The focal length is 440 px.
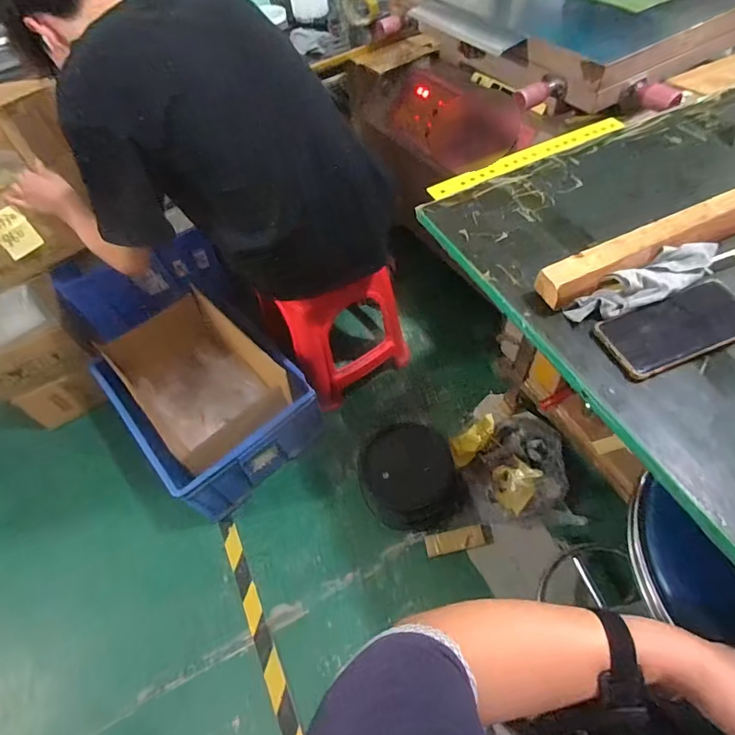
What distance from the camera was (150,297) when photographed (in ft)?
4.272

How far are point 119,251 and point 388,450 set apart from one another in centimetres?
73.9

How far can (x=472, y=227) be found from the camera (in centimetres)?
60.9

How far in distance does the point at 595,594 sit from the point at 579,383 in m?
0.698

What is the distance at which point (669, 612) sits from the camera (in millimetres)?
458

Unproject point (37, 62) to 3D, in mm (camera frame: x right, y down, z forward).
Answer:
(-626, -582, 820)

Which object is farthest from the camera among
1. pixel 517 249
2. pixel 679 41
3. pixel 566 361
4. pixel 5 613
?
pixel 5 613

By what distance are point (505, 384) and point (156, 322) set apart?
1.061m

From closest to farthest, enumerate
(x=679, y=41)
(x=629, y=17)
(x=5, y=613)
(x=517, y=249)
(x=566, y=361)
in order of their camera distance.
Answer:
(x=566, y=361)
(x=517, y=249)
(x=679, y=41)
(x=629, y=17)
(x=5, y=613)

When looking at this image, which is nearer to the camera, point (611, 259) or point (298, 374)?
point (611, 259)

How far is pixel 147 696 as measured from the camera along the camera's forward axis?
99.5 centimetres

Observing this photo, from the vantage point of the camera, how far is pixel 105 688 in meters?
1.024

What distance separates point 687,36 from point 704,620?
965mm

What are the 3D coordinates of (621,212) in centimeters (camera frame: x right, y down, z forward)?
(34.6, -21.4, 59.6)

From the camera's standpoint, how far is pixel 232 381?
131.5 centimetres

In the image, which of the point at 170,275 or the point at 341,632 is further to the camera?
the point at 170,275

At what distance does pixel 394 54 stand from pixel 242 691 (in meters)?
1.570

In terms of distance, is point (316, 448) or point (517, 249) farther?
point (316, 448)

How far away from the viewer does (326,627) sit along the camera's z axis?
1.029m

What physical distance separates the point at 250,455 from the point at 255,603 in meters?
0.342

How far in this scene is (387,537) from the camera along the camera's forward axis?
1.095 m

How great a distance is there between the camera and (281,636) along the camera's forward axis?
103.0 cm

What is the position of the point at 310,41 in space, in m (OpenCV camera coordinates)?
(-0.158, -0.906, 1.190)
